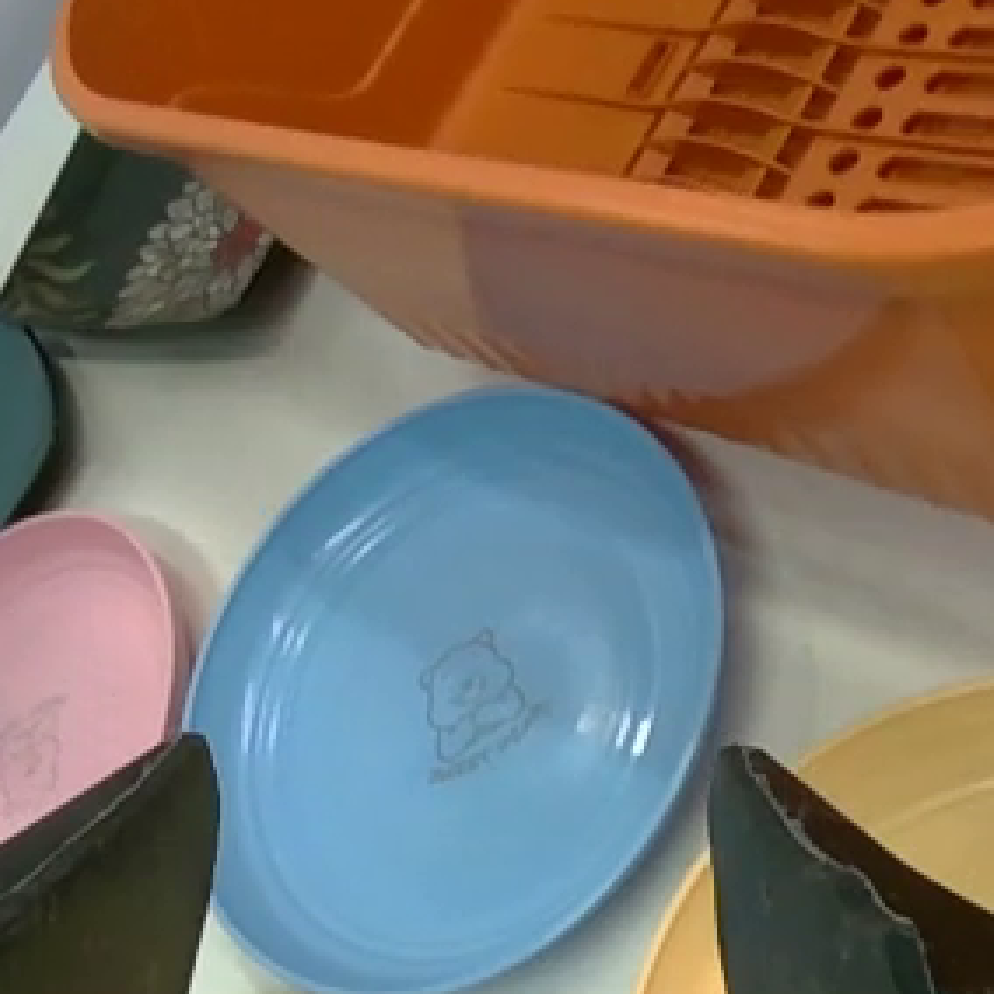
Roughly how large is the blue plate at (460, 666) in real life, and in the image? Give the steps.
True size ≈ 19.6 cm
Opposite edges: (274, 966), (635, 425)
Apparent size = √((635 − 274)² + (966 − 425)²) = 650 px
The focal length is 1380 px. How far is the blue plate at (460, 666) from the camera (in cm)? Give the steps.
Distance from the camera = focal length × true size / apparent size = 1380 × 19.6 / 650 = 41.6 cm
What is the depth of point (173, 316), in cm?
58.2
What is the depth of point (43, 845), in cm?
11.0
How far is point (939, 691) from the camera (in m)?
0.33
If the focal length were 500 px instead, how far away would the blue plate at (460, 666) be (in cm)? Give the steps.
Distance from the camera = focal length × true size / apparent size = 500 × 19.6 / 650 = 15.1 cm
